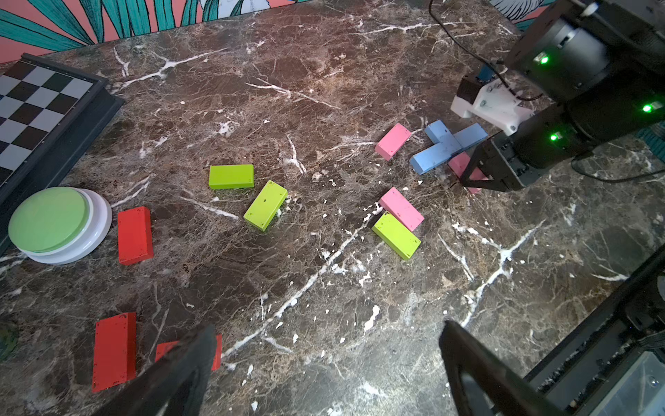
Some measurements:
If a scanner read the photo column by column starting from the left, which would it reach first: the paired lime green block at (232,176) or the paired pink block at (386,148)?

the paired lime green block

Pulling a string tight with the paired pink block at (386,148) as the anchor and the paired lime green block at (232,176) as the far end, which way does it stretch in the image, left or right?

left

